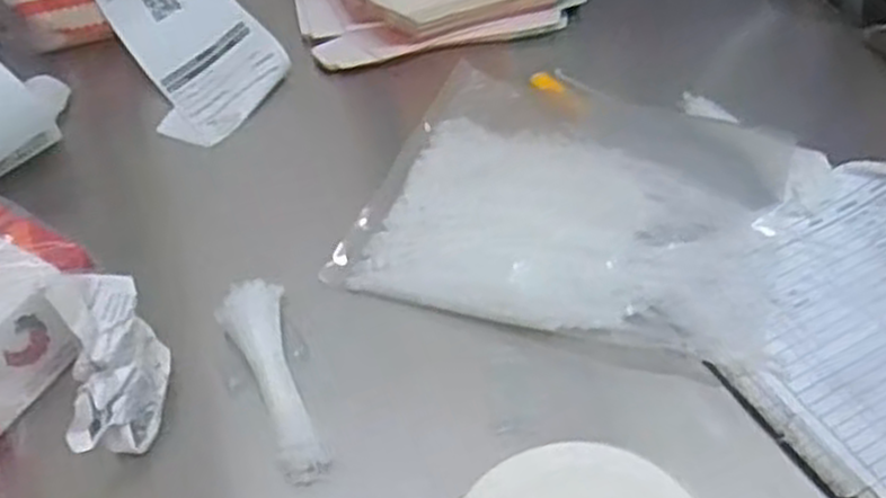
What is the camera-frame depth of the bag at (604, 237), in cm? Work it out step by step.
Edge pixels: (335, 246), (762, 355)
Real span across the view: about 24.3 cm
Span in the image = sqrt((762 - 335)^2 + (355 - 246)^2) = 441 px
Focal length: about 890 px
Depth = focal length * real span / span in the image = 890 * 24.3 / 441 = 49.0 cm
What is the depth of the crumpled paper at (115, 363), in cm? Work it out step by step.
Edge pixels: (100, 273), (125, 453)
Real span across the view: about 8.4 cm
Span in the image = sqrt((125 - 100)^2 + (453 - 273)^2) = 182 px
Depth = focal length * real span / span in the image = 890 * 8.4 / 182 = 41.1 cm
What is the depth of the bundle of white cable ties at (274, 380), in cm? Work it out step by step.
Edge pixels: (243, 280), (298, 483)
Real span across the view: about 10.0 cm
Span in the image = sqrt((298 - 243)^2 + (483 - 280)^2) = 210 px
Depth = focal length * real span / span in the image = 890 * 10.0 / 210 = 42.4 cm
